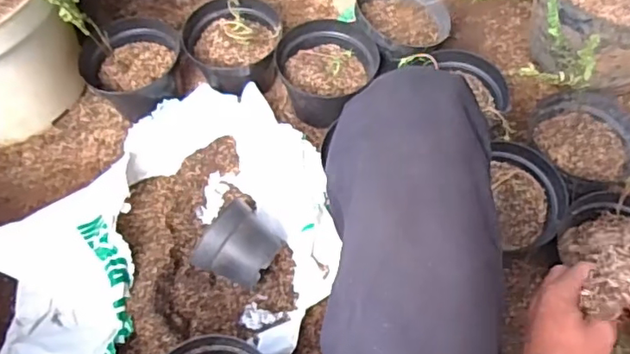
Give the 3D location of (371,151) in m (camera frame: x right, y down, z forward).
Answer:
(0.042, -0.019, 0.421)

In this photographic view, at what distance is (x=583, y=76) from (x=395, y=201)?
0.484m

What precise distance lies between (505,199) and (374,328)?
512mm

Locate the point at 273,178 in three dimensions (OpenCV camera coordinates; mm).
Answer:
(-70, 2, 935)

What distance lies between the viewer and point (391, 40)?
954 mm

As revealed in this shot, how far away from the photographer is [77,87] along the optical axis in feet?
3.299

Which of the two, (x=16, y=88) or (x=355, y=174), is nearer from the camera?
(x=355, y=174)

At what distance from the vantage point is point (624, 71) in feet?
3.062

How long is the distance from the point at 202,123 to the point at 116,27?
1.041 ft

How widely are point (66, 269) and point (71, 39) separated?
376mm

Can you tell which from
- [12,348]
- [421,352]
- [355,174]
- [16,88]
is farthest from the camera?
[16,88]

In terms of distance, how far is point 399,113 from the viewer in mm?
418

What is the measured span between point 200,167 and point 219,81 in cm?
15.6

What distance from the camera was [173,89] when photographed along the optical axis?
38.34 inches

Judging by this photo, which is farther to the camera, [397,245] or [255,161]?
[255,161]

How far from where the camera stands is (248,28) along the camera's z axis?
95.6 centimetres

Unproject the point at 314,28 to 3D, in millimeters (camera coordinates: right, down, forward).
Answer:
(-1, -255, 968)

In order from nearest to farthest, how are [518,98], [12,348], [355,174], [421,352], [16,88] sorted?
[421,352] → [355,174] → [12,348] → [16,88] → [518,98]

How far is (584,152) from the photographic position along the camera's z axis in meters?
0.868

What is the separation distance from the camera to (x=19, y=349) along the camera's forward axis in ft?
2.443

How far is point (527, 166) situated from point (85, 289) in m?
0.671

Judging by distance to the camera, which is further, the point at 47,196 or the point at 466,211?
the point at 47,196

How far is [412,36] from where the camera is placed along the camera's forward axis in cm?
97.3
